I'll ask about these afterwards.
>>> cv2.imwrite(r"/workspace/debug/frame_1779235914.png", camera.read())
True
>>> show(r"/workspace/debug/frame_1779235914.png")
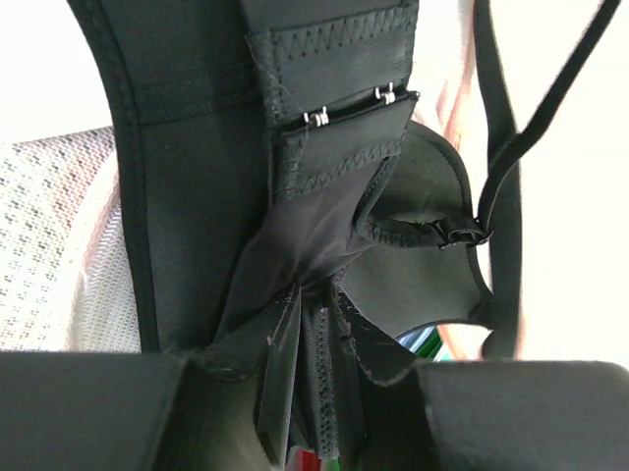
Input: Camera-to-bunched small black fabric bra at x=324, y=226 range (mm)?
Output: 122 mm from the camera.
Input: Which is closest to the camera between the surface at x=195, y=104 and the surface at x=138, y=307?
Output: It's the surface at x=195, y=104.
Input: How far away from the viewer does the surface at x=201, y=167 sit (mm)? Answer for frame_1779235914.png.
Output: I'd say 97 mm.
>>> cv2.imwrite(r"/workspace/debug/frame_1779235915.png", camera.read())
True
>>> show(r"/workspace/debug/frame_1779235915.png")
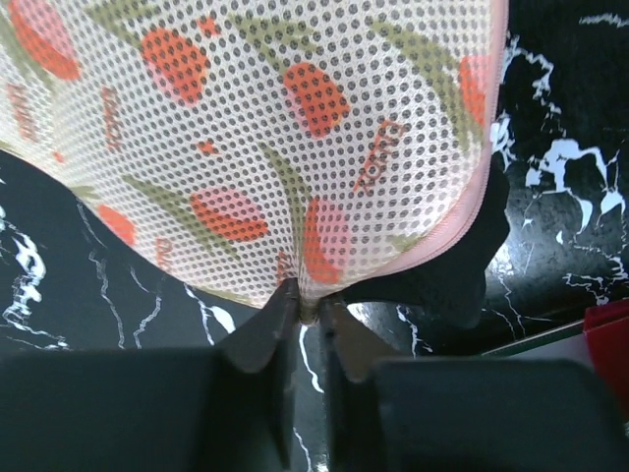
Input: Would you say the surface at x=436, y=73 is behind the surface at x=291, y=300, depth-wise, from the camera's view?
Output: no
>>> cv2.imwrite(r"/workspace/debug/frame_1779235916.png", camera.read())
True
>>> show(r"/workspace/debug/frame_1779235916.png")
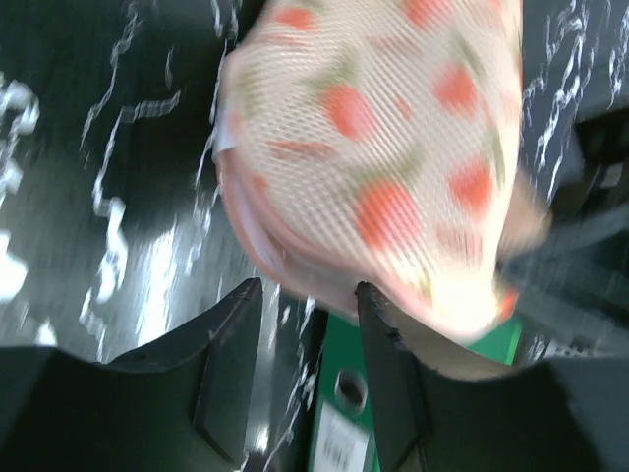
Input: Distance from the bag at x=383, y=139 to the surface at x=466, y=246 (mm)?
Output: Straight line: 47 mm.
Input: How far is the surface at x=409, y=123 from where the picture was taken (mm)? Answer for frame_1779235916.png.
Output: The surface at x=409, y=123 sits about 137 mm away.
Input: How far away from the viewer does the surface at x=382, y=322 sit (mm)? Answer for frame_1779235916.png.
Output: Its depth is about 105 mm.
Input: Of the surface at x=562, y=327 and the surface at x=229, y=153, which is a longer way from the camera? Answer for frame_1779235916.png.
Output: I think the surface at x=562, y=327.
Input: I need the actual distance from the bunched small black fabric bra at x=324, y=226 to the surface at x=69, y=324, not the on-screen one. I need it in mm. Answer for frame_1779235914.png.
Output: Around 77 mm.
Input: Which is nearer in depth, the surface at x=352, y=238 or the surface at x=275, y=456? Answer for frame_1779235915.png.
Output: I'd say the surface at x=275, y=456.
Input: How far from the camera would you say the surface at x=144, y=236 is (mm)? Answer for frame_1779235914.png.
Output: The surface at x=144, y=236 sits about 99 mm away.
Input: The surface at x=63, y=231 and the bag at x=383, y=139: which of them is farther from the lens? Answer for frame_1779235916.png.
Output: the surface at x=63, y=231
